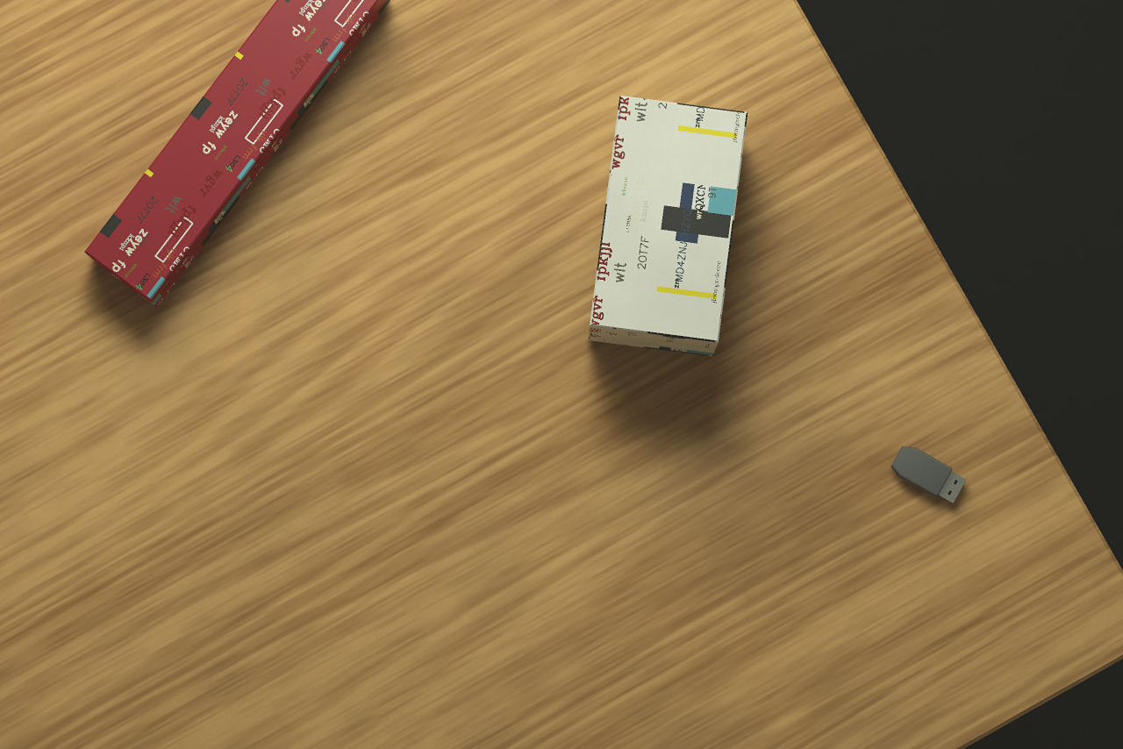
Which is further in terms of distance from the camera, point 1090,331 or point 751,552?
point 1090,331

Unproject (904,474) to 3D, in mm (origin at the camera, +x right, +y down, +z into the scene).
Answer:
(175, 51, 1926)

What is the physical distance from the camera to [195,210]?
191.2 cm

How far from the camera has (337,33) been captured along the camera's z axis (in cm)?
192.0

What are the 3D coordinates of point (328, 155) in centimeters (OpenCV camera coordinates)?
(-12.0, -11.3, 195.0)

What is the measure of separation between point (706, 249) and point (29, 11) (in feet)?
1.246

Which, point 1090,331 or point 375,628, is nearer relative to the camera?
point 375,628

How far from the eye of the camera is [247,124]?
191.5 cm

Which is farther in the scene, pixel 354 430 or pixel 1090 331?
pixel 1090 331

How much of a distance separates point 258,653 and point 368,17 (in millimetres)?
330

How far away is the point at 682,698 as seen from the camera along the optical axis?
192.5cm

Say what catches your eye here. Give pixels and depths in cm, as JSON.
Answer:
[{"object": "box", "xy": [668, 225], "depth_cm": 187.0}]

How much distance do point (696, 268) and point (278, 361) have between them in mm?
229

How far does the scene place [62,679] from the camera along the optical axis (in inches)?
75.81

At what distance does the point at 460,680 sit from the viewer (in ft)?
6.319

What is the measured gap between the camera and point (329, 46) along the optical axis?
6.296ft

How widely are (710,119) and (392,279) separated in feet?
0.628

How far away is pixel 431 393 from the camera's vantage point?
76.33 inches
